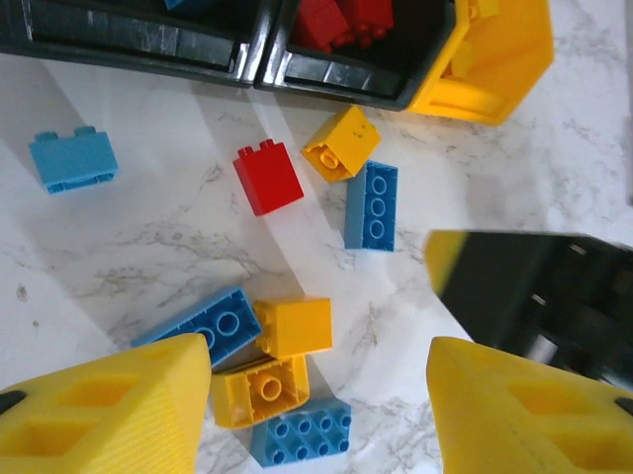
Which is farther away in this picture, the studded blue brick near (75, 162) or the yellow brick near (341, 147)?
yellow brick
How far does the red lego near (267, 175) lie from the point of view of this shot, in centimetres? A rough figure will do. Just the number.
24
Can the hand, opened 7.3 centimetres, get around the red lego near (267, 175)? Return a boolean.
True
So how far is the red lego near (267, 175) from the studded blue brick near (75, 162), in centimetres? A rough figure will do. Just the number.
10
